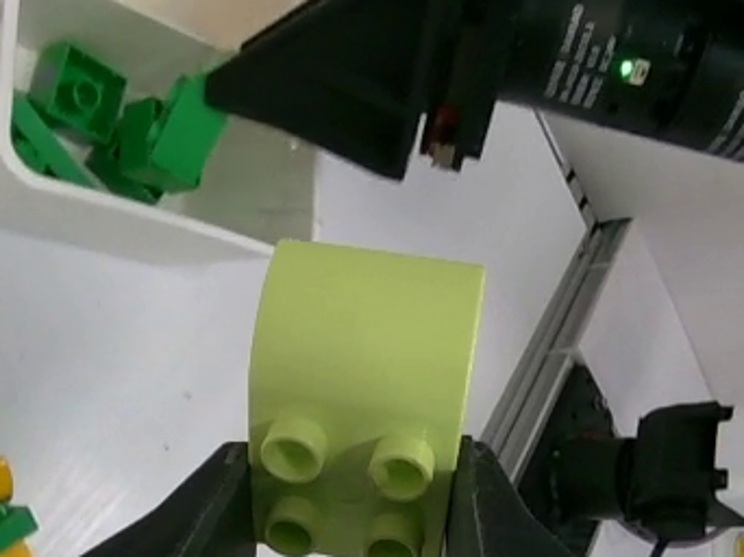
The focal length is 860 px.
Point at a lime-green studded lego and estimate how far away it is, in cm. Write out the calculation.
Location: (364, 351)
Endpoints: (250, 392), (461, 424)
Size in pixels = √((461 − 250)² + (424 − 392)²) = 213 px
Physical size ≈ 3.2 cm
Distance = focal length × physical size / size in pixels = 860 × 3.2 / 213 = 12.9 cm
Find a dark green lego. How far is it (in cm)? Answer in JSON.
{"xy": [79, 92], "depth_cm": 36.9}
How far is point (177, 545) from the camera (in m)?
0.096
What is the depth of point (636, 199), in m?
0.788
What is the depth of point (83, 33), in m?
0.351
